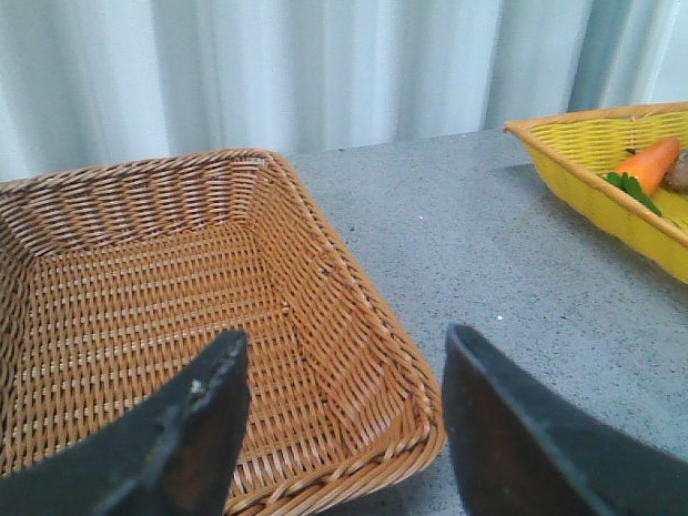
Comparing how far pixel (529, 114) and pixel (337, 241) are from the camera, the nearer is pixel (337, 241).
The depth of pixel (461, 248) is 47.6 centimeters.
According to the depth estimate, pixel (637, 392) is 34.5 centimeters from the camera.
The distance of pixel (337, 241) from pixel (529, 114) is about 52.7 centimeters.
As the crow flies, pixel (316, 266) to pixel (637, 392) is 21.4 centimeters.
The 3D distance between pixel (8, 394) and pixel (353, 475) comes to 21.5 centimeters.
